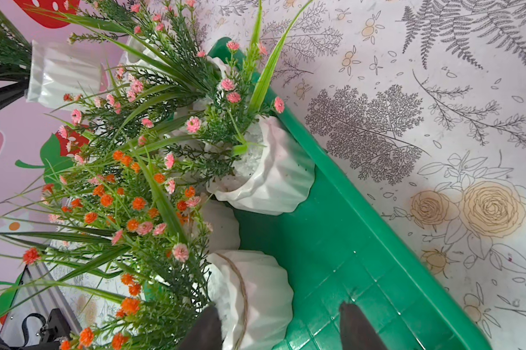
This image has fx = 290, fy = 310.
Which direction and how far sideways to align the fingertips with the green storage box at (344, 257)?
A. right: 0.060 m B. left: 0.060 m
A
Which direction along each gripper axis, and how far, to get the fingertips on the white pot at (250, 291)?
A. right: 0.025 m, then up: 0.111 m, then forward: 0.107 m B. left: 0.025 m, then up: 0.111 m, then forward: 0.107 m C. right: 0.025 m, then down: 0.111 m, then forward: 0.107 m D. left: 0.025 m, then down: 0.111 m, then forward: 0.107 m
D
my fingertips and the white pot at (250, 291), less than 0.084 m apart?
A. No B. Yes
A
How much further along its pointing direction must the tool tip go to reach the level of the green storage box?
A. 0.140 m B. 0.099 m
A
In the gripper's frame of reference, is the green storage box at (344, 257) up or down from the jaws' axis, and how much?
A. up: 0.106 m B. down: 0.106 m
B
